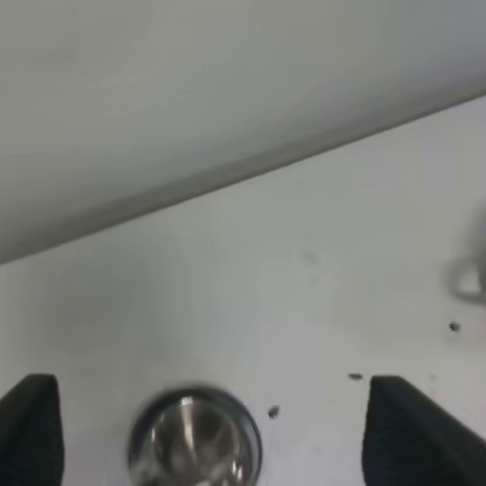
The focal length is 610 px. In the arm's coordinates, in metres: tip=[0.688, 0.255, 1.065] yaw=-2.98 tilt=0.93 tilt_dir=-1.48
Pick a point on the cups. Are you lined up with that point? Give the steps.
Cups: pixel (192, 443)
Going straight down, the gripper lands: below the image
Offset right in the image ≈ 0.018 m
Offset up in the image ≈ 0.060 m
Image right, in the arm's axes = (cos(yaw), sin(yaw)) = (cos(-2.98), sin(-2.98)) = (-0.987, -0.161)
Image up, in the arm's axes = (-sin(yaw), cos(yaw)) = (0.161, -0.987)
Move = offset right × image right + offset up × image up = 0.018 × (-0.987, -0.161) + 0.060 × (0.161, -0.987) = (-0.008, -0.062) m
Target = tip + move = (0.688, 0.255) + (-0.008, -0.062) = (0.680, 0.193) m
Length of the move = √((-0.008)² + (-0.062)²) = 0.063 m
Lined up (within 0.02 m)? 0.063 ≥ 0.02, so no
